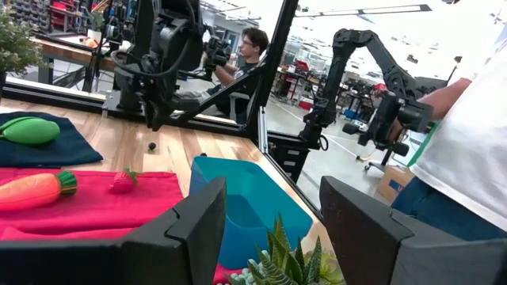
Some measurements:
Question: Where in 3D space is the carrot, relative to the camera? Use the camera axes x right, y down, z forward and give the answer in mm.
Answer: (-263, 54, 303)

